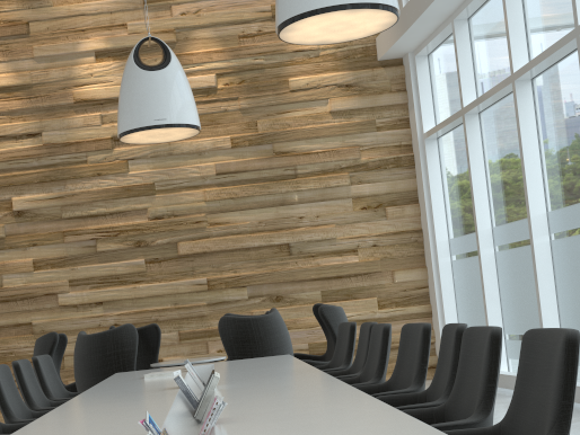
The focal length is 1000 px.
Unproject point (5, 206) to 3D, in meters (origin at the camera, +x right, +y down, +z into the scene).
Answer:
(-3.84, -0.15, 13.29)

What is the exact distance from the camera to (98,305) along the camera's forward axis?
1320 cm

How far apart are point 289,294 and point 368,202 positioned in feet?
5.30

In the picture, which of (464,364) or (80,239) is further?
(80,239)

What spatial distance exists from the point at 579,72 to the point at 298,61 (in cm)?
520

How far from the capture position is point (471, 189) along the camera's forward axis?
11.7 m

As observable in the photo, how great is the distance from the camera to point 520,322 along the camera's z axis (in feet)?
36.1

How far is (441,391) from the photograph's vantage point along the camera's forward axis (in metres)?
4.98

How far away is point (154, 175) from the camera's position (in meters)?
13.4

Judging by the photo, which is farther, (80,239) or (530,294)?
(80,239)

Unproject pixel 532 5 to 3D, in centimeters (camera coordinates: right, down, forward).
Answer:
(231, -203, 1003)

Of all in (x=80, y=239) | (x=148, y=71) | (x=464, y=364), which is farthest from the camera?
(x=80, y=239)

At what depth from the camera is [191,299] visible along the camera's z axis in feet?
43.5

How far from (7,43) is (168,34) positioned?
2.19 meters

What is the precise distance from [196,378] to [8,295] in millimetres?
6460

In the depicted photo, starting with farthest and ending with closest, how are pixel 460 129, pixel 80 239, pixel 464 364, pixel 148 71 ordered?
pixel 80 239 → pixel 460 129 → pixel 148 71 → pixel 464 364

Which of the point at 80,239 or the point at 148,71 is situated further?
the point at 80,239

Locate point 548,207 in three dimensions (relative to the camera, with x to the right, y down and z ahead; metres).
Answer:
(2.51, -0.08, 10.02)

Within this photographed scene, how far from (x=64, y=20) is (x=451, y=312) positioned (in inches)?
254

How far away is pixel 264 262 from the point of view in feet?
43.8

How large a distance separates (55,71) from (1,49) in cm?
81

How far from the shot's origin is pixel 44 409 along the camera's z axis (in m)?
6.77

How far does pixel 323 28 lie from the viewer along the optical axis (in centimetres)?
728
